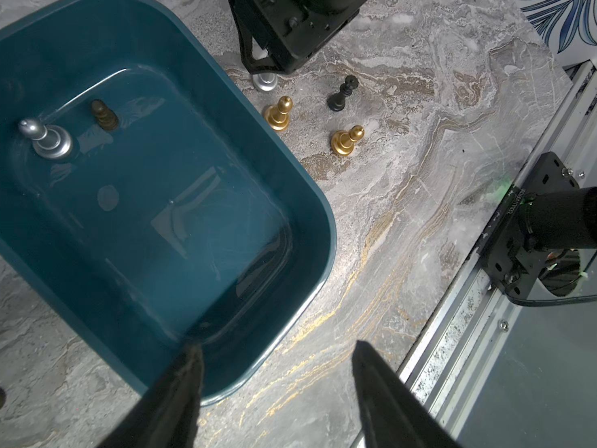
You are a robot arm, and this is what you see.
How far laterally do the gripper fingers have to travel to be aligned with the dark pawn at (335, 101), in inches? Best guess: 2.2 in to the right.
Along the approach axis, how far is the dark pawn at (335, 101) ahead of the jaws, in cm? I'd say 23.0 cm.
